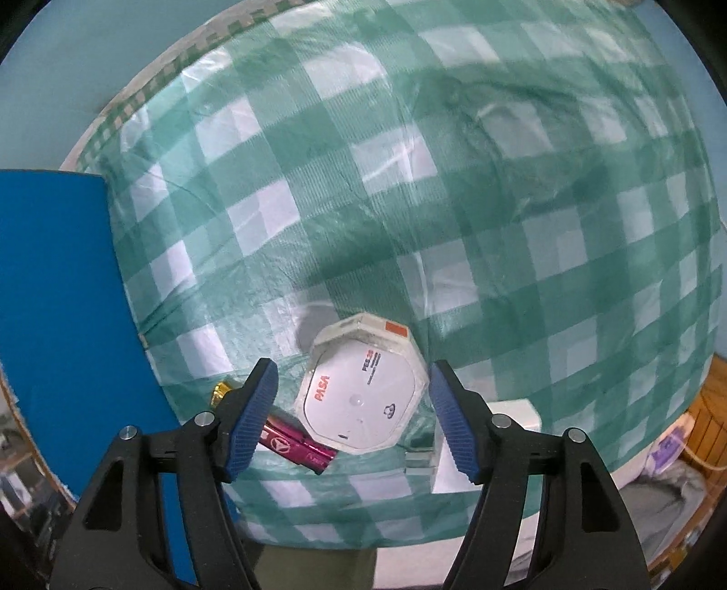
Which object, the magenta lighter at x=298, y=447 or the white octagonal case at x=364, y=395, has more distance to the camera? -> magenta lighter
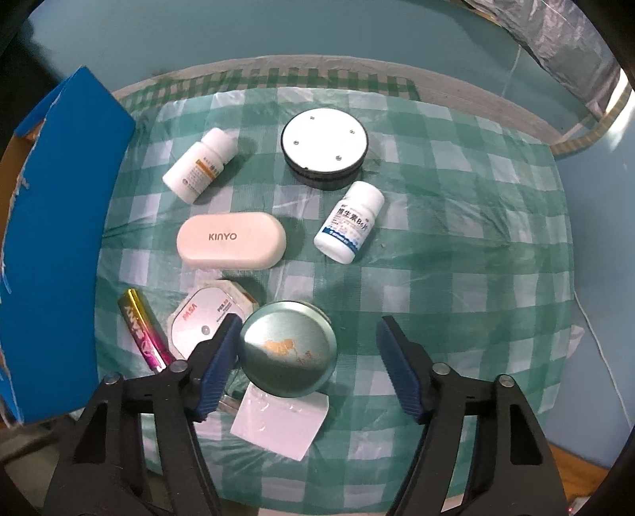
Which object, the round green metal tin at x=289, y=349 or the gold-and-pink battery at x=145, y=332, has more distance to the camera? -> gold-and-pink battery
